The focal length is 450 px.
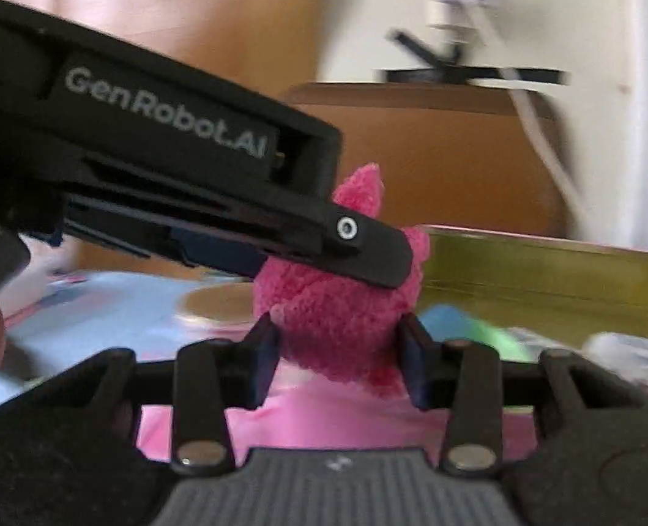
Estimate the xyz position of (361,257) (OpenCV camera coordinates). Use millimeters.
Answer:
(10, -1, 115)

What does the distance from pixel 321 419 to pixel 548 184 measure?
1.394 feet

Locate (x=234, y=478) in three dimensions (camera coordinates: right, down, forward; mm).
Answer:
(-12, 30, 57)

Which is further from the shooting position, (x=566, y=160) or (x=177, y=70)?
(x=566, y=160)

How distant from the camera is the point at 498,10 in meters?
0.455

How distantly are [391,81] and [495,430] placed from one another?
490 millimetres

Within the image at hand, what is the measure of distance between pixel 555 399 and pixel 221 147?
0.077 meters

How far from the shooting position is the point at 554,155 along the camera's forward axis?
1.545 feet

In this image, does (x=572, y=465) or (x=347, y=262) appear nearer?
(x=572, y=465)

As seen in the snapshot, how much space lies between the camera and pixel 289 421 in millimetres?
193

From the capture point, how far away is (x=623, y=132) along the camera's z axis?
0.474 meters

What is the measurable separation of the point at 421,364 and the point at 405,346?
1.4 cm

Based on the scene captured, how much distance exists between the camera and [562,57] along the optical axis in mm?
461

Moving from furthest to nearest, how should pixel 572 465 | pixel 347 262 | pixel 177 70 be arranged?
pixel 347 262 → pixel 177 70 → pixel 572 465

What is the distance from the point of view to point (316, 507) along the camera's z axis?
52mm

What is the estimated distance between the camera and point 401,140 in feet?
1.587

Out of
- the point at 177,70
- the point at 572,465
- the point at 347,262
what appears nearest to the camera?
the point at 572,465

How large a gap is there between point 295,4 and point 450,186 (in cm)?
27.5

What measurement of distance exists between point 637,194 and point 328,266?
52.9 cm

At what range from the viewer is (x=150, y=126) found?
0.074 metres

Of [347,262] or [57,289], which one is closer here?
[347,262]

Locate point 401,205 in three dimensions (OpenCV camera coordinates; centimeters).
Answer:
(8.6, -6.3, 50.1)

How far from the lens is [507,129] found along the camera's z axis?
1.529ft
